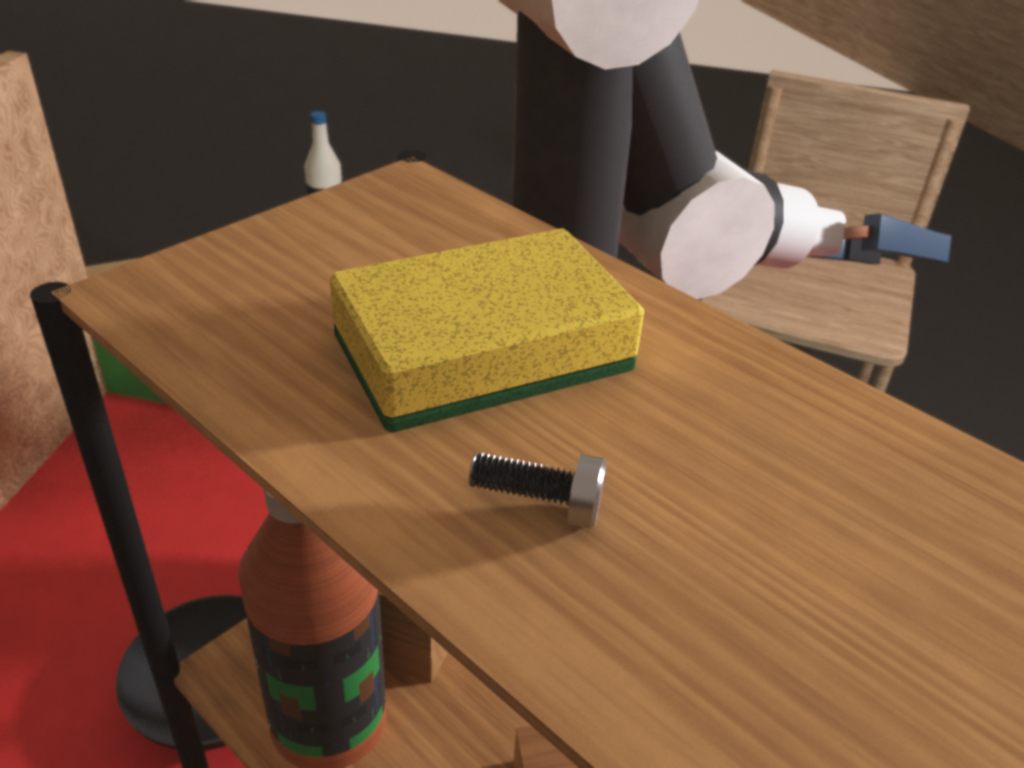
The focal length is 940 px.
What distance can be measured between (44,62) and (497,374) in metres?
4.567

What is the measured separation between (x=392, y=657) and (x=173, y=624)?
15.56 inches

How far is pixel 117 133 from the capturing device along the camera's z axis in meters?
3.633

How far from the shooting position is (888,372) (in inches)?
77.14

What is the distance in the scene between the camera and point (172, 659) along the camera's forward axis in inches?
21.37

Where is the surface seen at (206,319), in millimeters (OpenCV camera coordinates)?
(-123, -26, 380)

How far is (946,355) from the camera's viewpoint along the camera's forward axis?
2.742 metres

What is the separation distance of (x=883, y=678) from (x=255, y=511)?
33.60 inches

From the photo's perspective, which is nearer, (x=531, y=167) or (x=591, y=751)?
(x=591, y=751)

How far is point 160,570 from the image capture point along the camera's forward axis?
0.954 m

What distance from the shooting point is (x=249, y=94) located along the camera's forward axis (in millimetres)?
3991

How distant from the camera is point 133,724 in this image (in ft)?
2.529

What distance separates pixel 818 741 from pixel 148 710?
0.718 m

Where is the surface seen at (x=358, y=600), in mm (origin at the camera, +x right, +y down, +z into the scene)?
(-72, 101, 441)

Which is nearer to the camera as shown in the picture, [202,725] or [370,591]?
[370,591]

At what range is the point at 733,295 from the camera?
2085 mm

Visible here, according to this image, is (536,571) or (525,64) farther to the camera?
(525,64)
